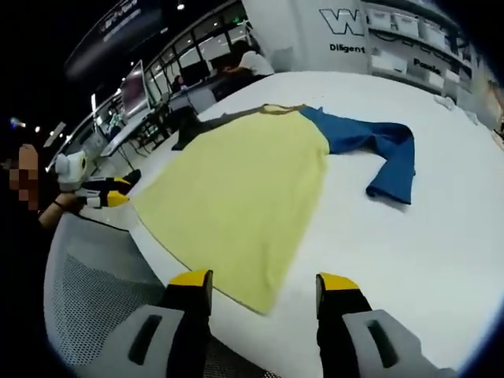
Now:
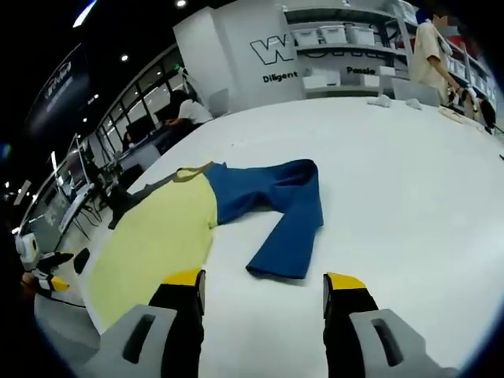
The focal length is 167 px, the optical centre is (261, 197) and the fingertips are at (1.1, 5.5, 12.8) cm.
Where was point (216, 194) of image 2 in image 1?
[321, 130]
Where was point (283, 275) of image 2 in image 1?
[397, 198]
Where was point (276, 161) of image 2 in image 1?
[369, 119]
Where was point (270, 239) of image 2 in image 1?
[381, 172]
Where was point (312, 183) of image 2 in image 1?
[408, 143]
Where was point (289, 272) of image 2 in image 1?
[401, 196]
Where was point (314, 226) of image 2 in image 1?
[413, 172]
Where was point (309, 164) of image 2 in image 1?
[404, 128]
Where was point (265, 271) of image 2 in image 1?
[384, 192]
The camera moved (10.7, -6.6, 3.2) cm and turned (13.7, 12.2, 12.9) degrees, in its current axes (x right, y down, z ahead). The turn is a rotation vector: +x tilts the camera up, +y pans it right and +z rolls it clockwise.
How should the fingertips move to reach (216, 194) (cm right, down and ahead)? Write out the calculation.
Match in image 1: (321, 130)
Lens distortion: too large to triangulate
Depth ≈ 29.7 cm
Right of the camera ≈ -8.1 cm
Down from the camera ≈ -0.4 cm
Offset = (right, down, depth) - fingertips = (-8.1, -0.4, 29.7) - (1.1, 5.5, 12.8) = (-9.2, -5.9, 16.9) cm
Would closing now pinch that exact spot? no
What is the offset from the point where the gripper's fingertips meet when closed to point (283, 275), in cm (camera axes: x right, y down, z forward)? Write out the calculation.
Match in image 1: (397, 198)
Lens distortion: too large to triangulate
Depth ≈ 14.8 cm
Right of the camera ≈ 2.2 cm
Down from the camera ≈ 7.5 cm
Offset = (right, down, depth) - fingertips = (2.2, 7.5, 14.8) - (1.1, 5.5, 12.8) = (1.1, 2.0, 2.0) cm
Would closing now pinch that exact spot? no
